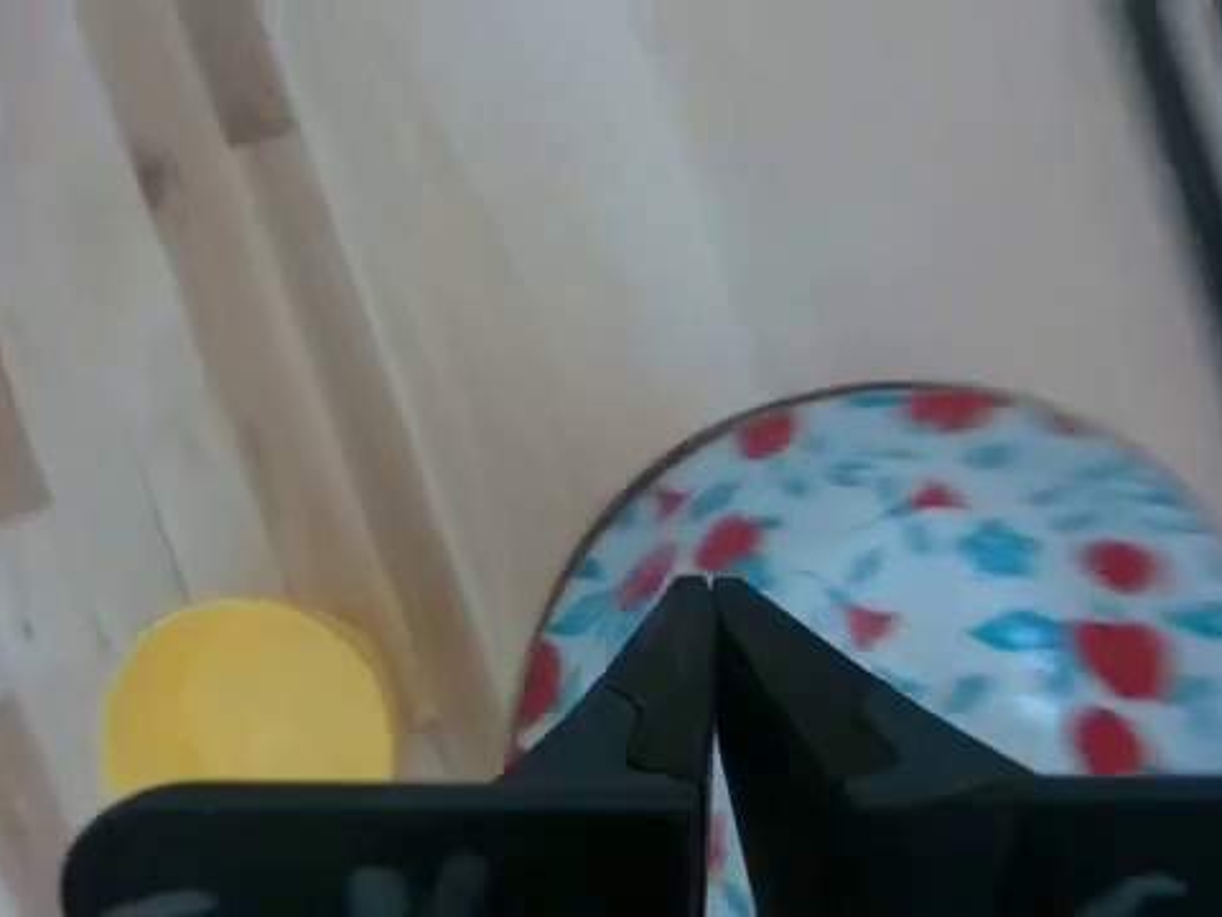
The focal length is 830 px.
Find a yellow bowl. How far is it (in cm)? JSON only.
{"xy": [250, 696], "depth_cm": 36.1}
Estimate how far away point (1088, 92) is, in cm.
19.5
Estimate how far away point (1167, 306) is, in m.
0.197
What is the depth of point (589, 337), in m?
0.205
